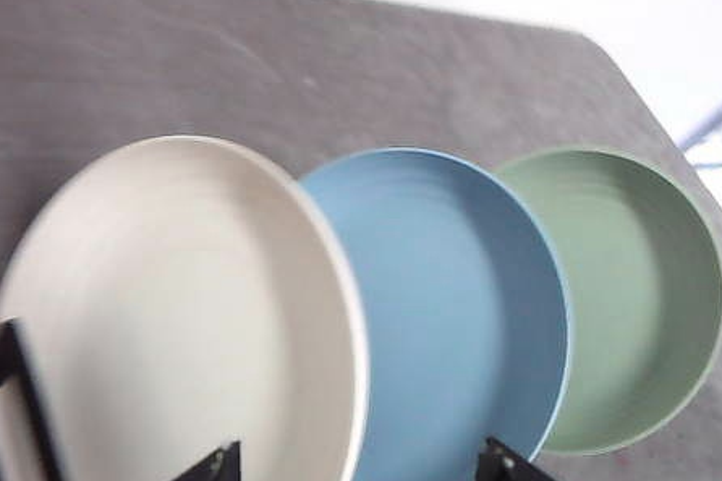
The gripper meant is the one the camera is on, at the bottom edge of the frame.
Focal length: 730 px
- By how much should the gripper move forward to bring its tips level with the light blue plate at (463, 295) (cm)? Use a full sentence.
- The axial distance from the jaws to the light blue plate at (463, 295) is 24.8 cm.
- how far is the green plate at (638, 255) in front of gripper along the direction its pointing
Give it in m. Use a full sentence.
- The approach depth from the fingertips to the green plate at (638, 255) is about 0.340 m.
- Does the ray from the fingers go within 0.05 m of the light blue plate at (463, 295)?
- No
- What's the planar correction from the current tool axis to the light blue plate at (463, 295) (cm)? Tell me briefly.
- Shift 5.3 cm to the right and 5.2 cm down.
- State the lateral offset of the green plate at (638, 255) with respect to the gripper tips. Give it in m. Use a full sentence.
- Lining my fingers up with the green plate at (638, 255) takes a sideways move of 0.177 m to the right.
